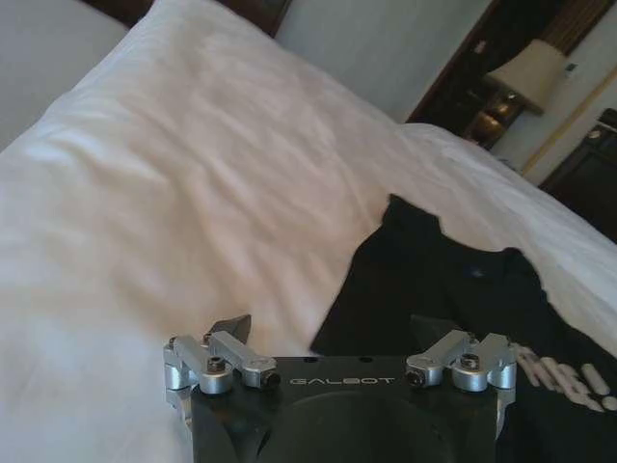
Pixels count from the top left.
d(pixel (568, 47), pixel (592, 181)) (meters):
1.01
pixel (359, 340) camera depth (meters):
0.26
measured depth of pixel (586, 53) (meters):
2.28
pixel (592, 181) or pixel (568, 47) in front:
pixel (592, 181)
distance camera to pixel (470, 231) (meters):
0.69
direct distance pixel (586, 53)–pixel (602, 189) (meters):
0.95
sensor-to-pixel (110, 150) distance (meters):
0.29
